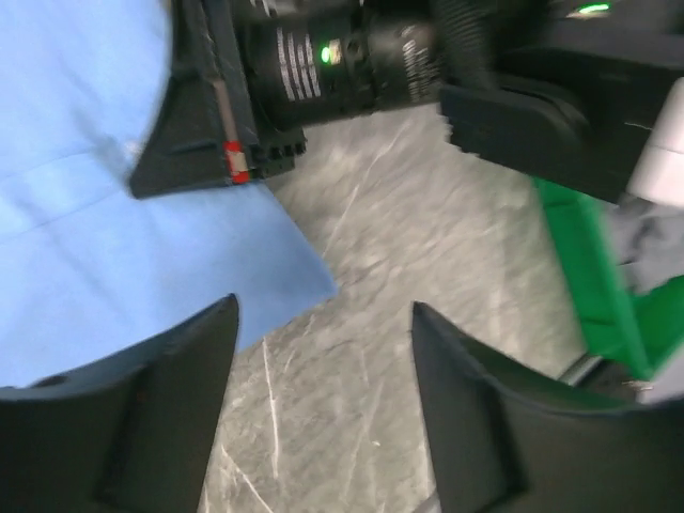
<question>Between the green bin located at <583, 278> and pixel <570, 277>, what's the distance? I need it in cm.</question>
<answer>Roughly 1.7 centimeters.</answer>
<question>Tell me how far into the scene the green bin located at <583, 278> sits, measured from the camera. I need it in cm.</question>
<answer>Roughly 40.3 centimeters from the viewpoint.</answer>
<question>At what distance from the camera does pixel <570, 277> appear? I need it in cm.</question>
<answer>It's about 41.9 centimeters away.</answer>
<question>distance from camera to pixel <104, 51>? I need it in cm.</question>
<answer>Approximately 25.0 centimeters.</answer>
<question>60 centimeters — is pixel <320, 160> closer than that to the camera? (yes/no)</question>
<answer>yes</answer>
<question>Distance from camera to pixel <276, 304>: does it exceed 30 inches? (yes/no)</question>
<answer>no</answer>
